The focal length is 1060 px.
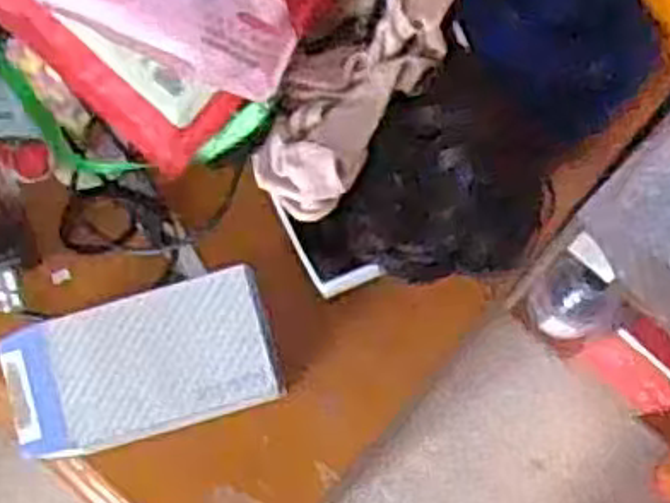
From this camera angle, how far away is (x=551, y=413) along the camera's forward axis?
1.15m

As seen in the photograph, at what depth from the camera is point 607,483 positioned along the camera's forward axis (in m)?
1.14

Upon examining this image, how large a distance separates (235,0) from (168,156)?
3.07 inches

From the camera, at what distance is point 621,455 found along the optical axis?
1.13 meters

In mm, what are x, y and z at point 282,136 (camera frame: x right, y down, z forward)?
(-24, -52, 483)

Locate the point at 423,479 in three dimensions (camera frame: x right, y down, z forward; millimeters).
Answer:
(96, 250, 1155)

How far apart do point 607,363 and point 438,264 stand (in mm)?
610

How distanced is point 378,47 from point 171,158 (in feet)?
0.35

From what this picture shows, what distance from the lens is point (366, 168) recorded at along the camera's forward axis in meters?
0.48

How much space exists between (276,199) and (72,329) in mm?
111

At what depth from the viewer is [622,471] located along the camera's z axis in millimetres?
1133

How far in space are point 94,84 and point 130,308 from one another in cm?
10.6

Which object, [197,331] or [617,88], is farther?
[617,88]

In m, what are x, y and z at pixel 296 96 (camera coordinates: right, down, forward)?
(-0.018, -0.071, 0.488)

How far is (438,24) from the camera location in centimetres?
48.9

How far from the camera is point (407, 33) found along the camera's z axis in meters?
0.49

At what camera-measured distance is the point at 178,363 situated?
18.99 inches

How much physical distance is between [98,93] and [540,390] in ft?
2.55

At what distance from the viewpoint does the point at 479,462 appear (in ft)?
3.80
